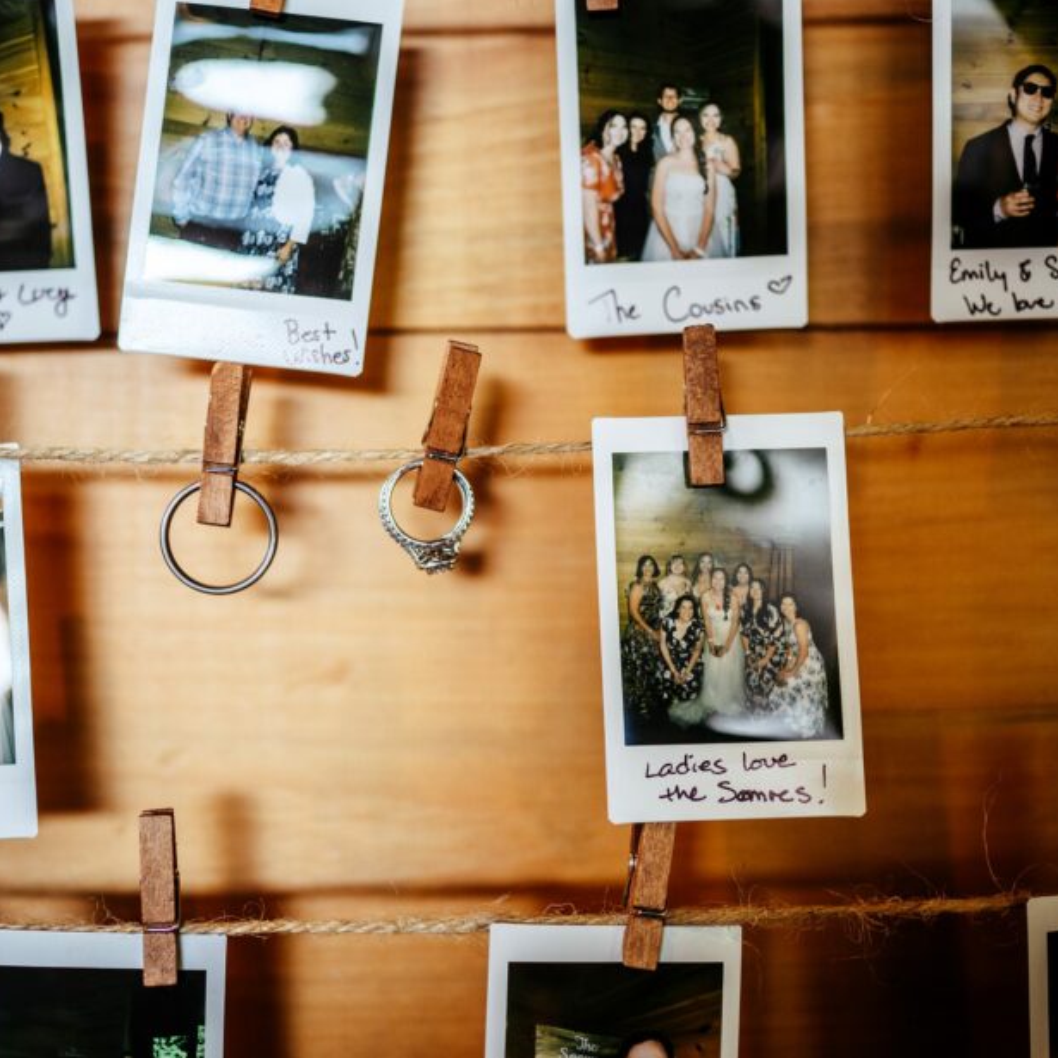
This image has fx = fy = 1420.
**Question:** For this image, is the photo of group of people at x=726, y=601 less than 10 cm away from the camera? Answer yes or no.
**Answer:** no

